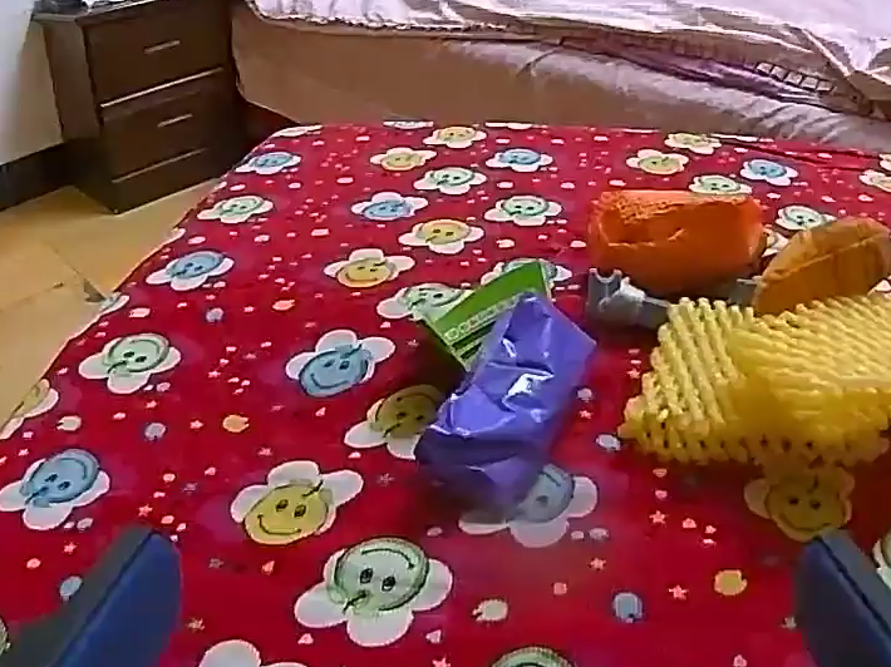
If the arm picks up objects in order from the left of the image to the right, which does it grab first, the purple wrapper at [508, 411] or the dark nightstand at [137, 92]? The dark nightstand
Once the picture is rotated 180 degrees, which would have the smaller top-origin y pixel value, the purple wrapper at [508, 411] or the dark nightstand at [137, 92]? The purple wrapper
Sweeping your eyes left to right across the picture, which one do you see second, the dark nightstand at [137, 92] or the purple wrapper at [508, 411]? The purple wrapper
